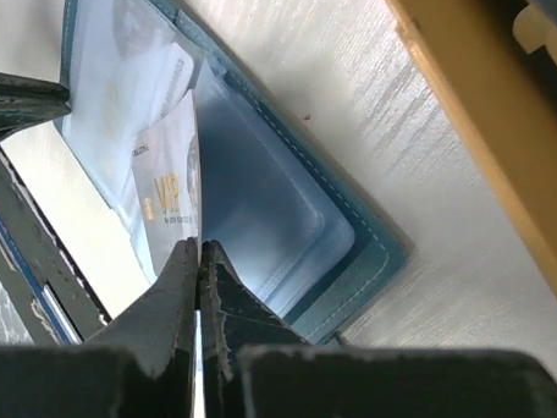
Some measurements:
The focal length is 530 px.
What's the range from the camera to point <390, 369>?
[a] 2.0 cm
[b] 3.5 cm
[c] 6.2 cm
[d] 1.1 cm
[b] 3.5 cm
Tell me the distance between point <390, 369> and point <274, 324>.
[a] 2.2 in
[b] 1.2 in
[a] 2.2 in
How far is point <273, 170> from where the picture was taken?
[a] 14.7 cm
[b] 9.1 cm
[a] 14.7 cm
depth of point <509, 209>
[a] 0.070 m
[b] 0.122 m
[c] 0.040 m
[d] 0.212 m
[a] 0.070 m
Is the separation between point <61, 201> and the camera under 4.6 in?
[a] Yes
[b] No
[b] No
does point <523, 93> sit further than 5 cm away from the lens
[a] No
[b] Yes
[b] Yes
